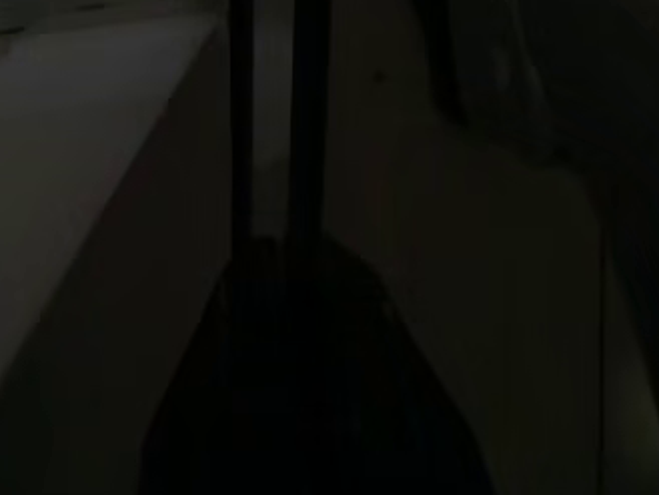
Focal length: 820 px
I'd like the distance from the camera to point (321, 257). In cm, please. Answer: 9.6 cm
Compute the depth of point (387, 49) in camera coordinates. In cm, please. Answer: 60.7 cm
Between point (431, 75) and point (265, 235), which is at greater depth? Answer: point (431, 75)
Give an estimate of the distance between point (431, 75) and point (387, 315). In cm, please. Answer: 54.8 cm
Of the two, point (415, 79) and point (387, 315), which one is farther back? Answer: point (415, 79)
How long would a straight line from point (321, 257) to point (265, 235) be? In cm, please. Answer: 1.2 cm
